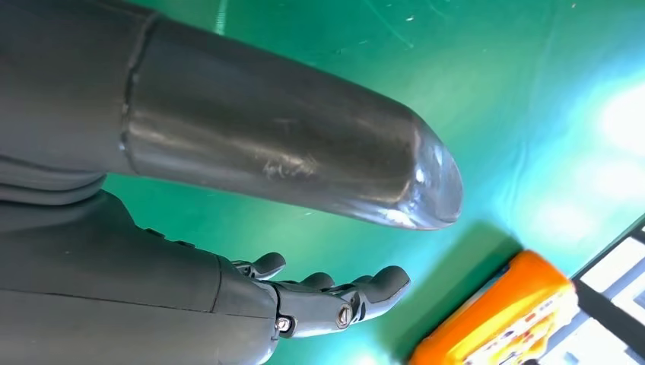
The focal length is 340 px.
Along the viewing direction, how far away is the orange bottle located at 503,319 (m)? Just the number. 0.409
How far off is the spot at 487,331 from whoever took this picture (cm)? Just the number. 41.3
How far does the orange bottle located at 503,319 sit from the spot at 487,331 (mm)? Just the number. 24
